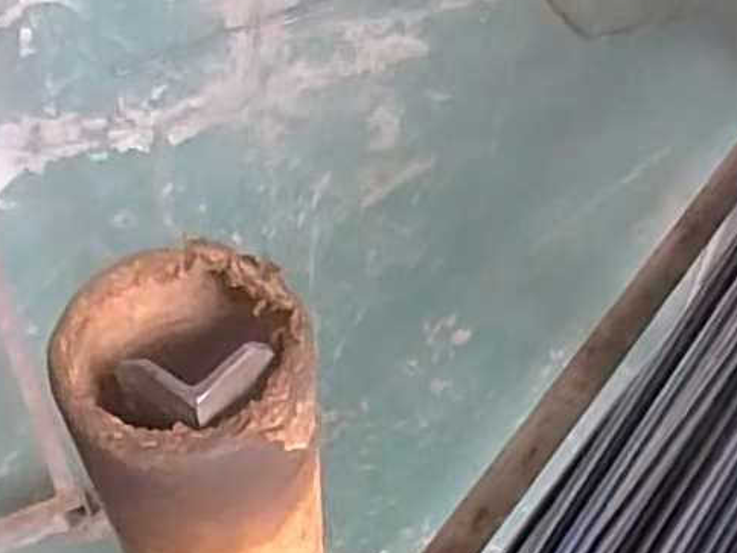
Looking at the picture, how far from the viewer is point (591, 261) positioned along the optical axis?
1.736m

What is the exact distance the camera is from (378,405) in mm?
1544

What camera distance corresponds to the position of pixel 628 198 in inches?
72.11

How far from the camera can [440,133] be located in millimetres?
1981

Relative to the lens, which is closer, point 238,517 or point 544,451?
point 238,517

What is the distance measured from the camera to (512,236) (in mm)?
1781

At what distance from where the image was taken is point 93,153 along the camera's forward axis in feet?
6.485

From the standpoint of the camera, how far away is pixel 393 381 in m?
1.585

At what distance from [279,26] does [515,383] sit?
3.361ft

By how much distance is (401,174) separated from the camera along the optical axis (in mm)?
1915

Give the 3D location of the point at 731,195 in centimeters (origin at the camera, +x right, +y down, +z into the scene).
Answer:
(38.4, -8.3, 104.4)

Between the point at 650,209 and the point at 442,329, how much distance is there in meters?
0.460

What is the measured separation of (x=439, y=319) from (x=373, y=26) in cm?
78.9

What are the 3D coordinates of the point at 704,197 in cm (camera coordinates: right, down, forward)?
(35.6, -8.2, 104.6)

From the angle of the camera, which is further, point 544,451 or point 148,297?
point 544,451

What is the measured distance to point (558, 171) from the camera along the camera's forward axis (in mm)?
1930

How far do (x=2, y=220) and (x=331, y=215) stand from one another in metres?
0.679

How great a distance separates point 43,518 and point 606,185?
120.6 cm

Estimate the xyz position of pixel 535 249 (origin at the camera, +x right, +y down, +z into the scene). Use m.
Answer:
(0.299, -0.046, 1.760)

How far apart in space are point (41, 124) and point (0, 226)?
225mm
